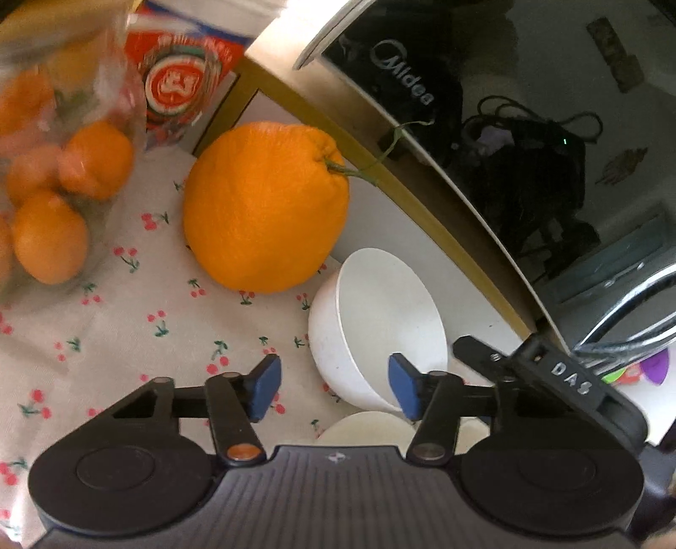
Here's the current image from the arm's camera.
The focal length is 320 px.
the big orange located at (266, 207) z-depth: 13.2 cm.
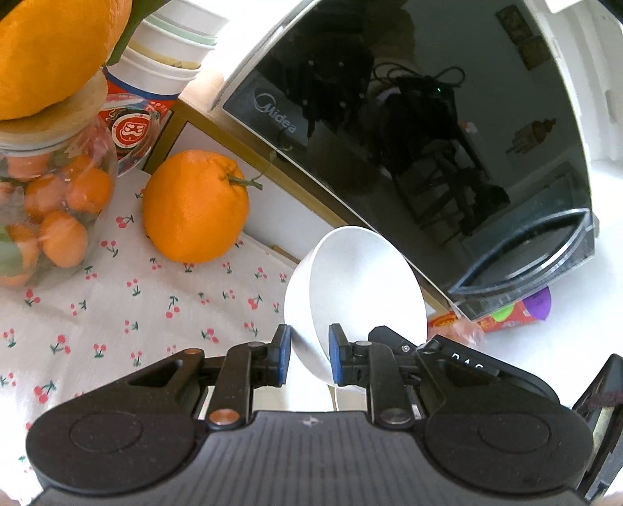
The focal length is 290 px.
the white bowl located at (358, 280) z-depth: 20.2 cm.
